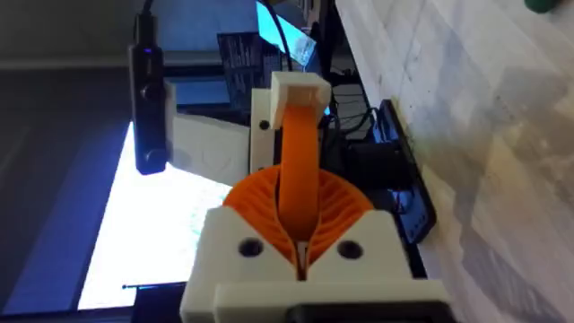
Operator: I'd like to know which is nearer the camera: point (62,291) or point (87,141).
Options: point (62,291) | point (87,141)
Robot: point (62,291)
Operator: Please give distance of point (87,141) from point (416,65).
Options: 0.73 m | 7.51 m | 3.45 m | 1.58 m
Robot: 3.45 m
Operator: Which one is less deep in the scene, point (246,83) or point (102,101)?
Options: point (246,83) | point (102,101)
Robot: point (246,83)
